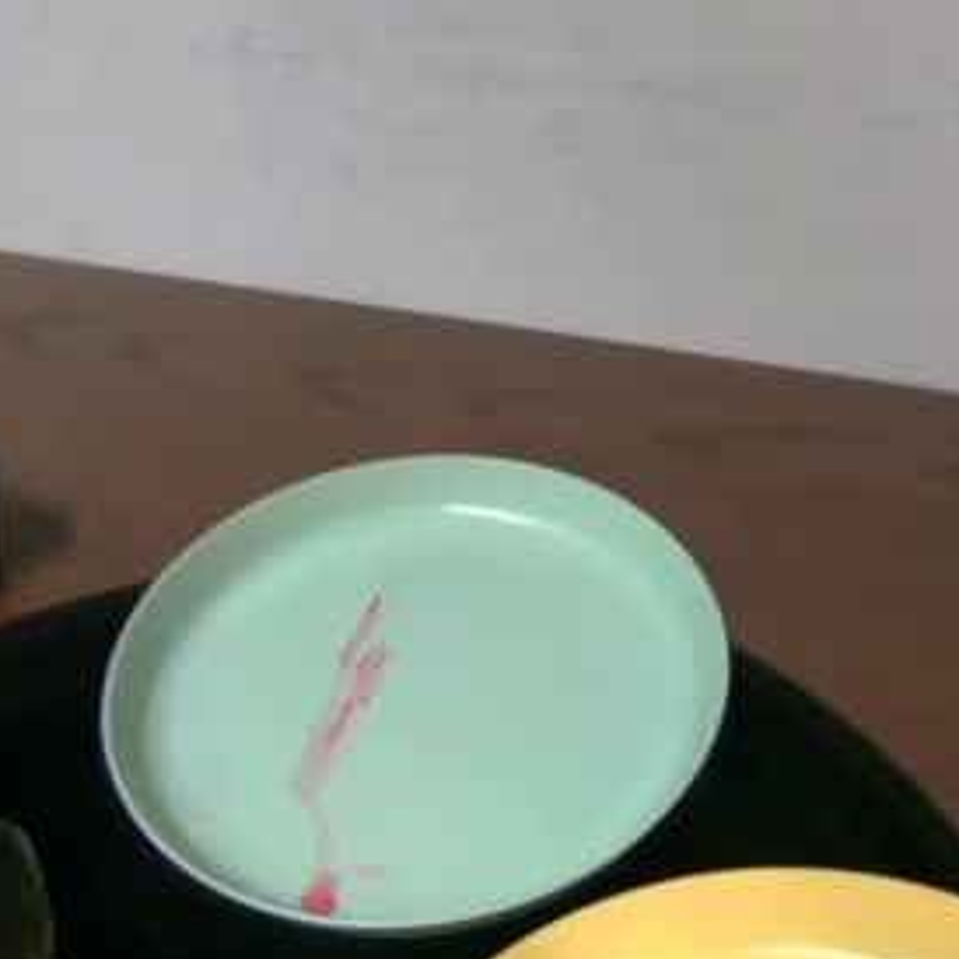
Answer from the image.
What's the distance from my viewpoint to the pale plate seen at x=421, y=666?
Answer:
0.353 m
Teleop here, how wide is the pale plate seen at x=421, y=666 so I can set the jaws?
Answer:
0.179 m
